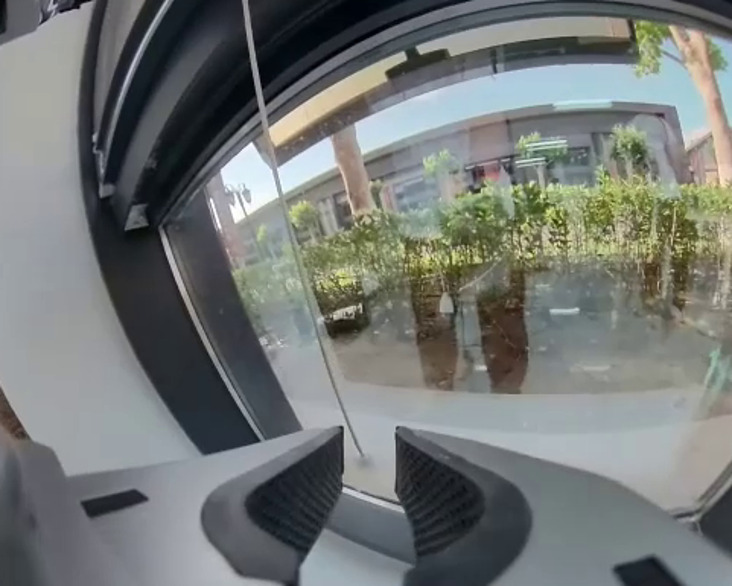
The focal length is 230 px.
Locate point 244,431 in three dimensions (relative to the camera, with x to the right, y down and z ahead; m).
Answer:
(-0.274, 0.305, 0.425)

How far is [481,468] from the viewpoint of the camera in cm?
5.6

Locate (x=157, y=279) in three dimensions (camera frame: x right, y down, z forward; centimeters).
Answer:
(-36.8, -3.2, 32.7)

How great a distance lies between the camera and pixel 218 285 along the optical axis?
419 mm

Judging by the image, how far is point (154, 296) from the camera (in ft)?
1.052

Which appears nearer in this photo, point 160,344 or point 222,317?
point 160,344

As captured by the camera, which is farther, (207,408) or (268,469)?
(207,408)

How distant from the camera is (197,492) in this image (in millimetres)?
40

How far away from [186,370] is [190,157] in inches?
14.26

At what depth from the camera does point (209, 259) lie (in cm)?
40.5

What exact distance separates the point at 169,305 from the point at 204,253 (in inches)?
4.69

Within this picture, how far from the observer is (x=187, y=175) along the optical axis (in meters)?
0.224

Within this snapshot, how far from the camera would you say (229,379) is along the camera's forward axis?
1.363ft

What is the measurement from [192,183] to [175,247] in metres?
0.179

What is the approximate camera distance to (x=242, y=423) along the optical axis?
42.7cm

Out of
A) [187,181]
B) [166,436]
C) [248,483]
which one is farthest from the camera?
[166,436]

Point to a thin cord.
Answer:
(285, 226)

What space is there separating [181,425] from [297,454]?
18.29 inches
